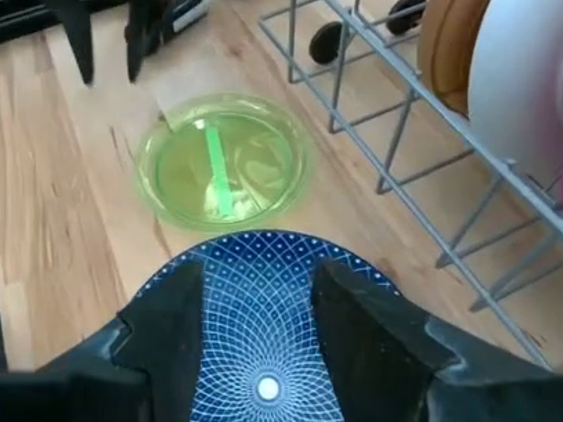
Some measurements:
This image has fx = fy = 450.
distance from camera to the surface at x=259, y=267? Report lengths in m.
Looks like 0.333 m.

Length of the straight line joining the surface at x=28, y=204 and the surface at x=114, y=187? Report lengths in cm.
Around 7.8 cm.

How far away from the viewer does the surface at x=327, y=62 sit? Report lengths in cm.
Depth: 46.9 cm.

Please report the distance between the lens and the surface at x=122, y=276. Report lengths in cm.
It's about 33.8 cm away.

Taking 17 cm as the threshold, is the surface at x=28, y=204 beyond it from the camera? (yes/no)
yes

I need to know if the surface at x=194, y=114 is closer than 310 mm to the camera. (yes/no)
no

